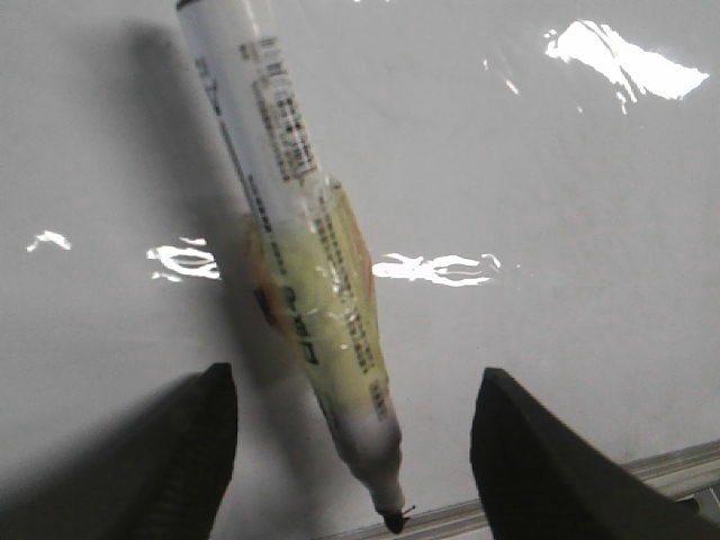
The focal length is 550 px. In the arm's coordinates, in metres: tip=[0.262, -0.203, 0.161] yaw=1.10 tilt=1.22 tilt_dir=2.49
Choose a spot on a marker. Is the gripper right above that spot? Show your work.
Marker: pixel (304, 258)
Spot straight below the gripper: (358, 405)
Error right in the image ~ -0.023 m
Error up in the image ~ 0.014 m
Image right, in the arm's axes = (cos(yaw), sin(yaw)) = (cos(1.10), sin(1.10)) = (0.454, 0.891)
Image up, in the arm's axes = (-sin(yaw), cos(yaw)) = (-0.891, 0.454)
Move = error right * image right + error up * image up = -0.023 * (0.454, 0.891) + 0.014 * (-0.891, 0.454) = (-0.023, -0.014) m
Target = tip + move = (0.262, -0.203) + (-0.023, -0.014) = (0.239, -0.217) m
Length of the move = sqrt((-0.023)**2 + (-0.014)**2) = 0.027 m
Lined up (within 0.02 m)? 0.027 >= 0.02, so no
